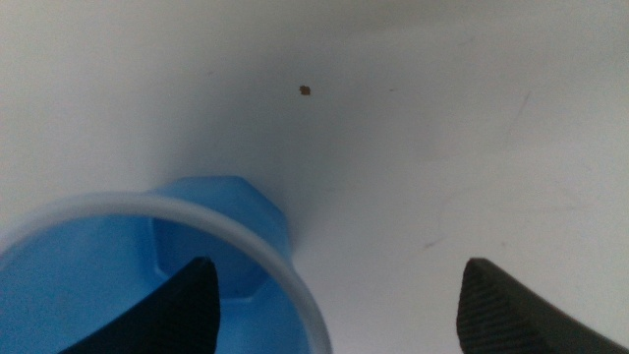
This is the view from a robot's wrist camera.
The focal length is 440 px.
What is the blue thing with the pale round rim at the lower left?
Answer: It looks like a plastic cup.
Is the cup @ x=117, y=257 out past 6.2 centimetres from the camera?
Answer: Yep.
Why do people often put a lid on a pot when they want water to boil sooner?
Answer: The lid keeps heat and steam from escaping, so the water warms up faster.
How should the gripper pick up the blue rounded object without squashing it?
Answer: Put one finger inside and one outside the rim, then close gently on the wall.
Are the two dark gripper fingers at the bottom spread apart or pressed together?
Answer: Spread apart.
